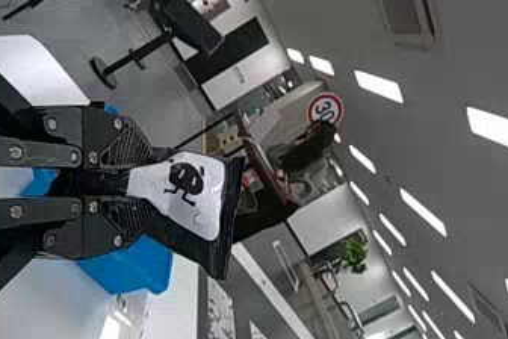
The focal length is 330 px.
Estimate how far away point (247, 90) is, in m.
7.018
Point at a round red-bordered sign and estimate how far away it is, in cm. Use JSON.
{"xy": [325, 109], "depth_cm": 372.4}
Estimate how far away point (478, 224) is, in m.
3.675
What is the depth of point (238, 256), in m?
3.976
